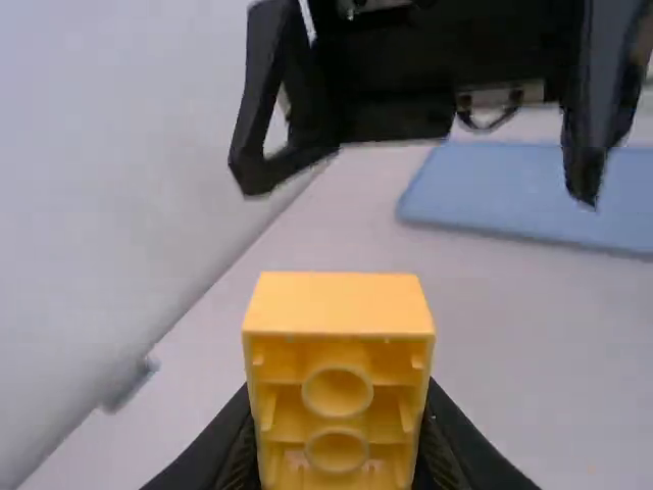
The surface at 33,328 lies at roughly 0.386 m from the camera.
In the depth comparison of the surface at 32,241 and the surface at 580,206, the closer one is the surface at 32,241.
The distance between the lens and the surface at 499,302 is 0.450 m.
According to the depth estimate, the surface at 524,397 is 0.360 m from the camera.
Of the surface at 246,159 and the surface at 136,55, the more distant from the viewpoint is the surface at 136,55.
